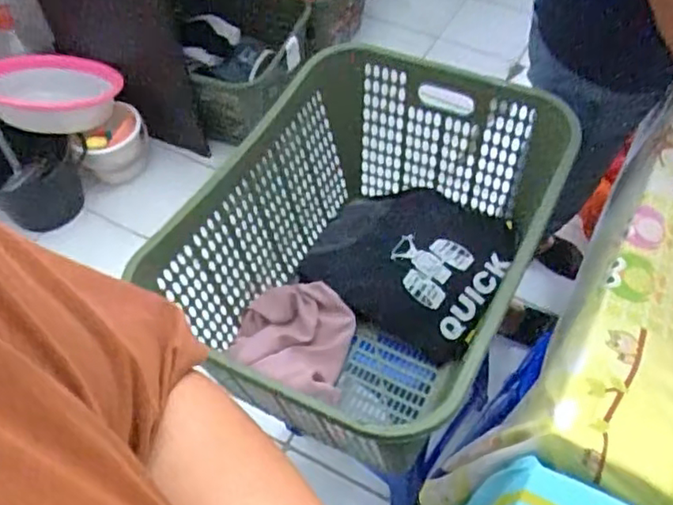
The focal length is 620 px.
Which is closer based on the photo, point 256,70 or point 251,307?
point 251,307

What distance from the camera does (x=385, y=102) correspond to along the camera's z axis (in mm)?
1035

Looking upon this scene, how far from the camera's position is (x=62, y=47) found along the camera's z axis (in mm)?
2254

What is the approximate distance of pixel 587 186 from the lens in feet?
3.30

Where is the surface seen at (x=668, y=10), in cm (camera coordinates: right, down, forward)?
(41.7, -30.3, 76.9)

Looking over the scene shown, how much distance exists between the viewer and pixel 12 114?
65.16 inches

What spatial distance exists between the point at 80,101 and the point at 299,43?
1.981 feet

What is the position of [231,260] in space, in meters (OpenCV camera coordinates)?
(-0.159, 0.011, 0.944)

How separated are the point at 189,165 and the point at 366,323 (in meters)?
1.03

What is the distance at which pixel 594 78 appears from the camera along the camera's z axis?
86.7cm

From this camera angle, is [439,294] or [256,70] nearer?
[439,294]

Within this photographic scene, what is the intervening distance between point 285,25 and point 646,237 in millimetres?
1564

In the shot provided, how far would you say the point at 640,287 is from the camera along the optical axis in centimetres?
66.7

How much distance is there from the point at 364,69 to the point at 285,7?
3.533ft

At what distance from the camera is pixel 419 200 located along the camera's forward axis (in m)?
1.11

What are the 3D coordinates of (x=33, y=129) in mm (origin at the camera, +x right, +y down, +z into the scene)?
(-817, -332, 1694)

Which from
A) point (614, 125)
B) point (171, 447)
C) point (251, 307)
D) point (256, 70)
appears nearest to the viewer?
point (171, 447)

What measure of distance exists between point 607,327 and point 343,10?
5.488 ft

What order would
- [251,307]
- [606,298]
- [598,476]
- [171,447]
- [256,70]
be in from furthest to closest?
[256,70]
[251,307]
[606,298]
[598,476]
[171,447]

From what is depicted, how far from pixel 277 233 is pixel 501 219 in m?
0.37

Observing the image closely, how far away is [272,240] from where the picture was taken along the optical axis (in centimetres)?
102.5

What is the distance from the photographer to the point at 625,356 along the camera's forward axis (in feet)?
2.06
